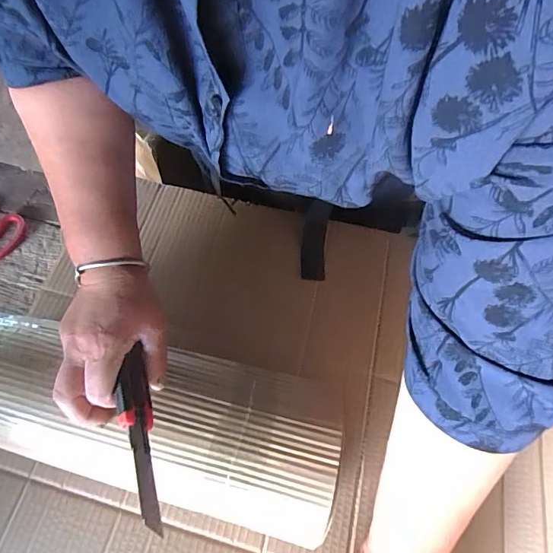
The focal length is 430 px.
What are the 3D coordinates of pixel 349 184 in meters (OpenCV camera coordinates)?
(0.045, -0.058, 0.279)

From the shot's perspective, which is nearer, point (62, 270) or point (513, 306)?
point (513, 306)

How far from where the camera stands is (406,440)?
1.199 ft

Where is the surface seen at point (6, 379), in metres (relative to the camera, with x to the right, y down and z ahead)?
(-0.246, 0.094, 0.360)

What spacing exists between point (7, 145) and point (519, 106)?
1.814 metres

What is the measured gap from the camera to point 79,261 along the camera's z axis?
35.1 centimetres

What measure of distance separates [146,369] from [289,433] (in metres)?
0.138

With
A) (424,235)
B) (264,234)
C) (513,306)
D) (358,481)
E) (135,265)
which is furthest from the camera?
(264,234)

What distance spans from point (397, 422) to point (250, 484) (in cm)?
13.5

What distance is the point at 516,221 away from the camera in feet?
0.700

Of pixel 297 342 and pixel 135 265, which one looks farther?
pixel 297 342

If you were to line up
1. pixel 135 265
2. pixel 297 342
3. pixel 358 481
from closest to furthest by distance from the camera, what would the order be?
pixel 135 265 < pixel 358 481 < pixel 297 342

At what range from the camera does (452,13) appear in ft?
0.520

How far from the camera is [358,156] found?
0.250 metres

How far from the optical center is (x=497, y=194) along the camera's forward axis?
211 millimetres

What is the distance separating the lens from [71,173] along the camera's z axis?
345 mm

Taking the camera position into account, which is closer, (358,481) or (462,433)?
(462,433)

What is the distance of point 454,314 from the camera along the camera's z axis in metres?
0.277

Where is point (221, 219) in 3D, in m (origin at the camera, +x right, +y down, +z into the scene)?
(-0.084, -0.084, 0.626)

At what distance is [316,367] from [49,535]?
344 mm

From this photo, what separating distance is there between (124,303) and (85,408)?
0.091m

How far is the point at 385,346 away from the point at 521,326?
0.305 metres

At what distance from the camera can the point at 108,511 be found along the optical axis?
16.95 inches
